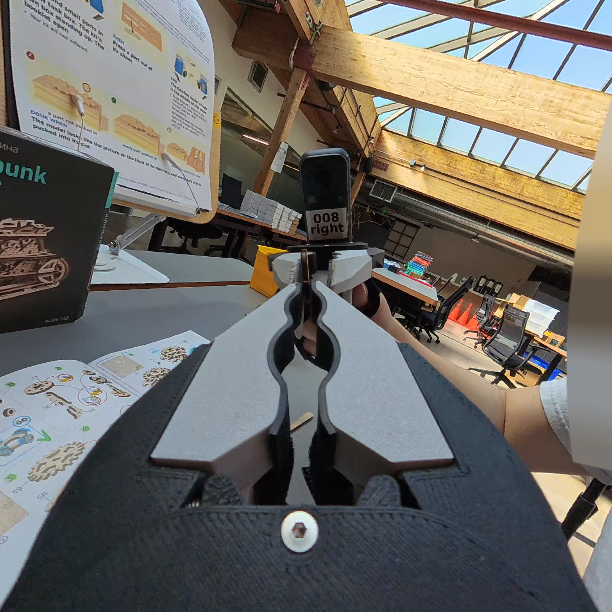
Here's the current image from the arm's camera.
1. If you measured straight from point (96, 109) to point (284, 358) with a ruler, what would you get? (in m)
0.446
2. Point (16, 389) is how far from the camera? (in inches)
8.7
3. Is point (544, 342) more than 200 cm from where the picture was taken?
yep
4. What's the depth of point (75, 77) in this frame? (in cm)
36.0
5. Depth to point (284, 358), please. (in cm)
10.6
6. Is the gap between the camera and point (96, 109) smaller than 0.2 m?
nope
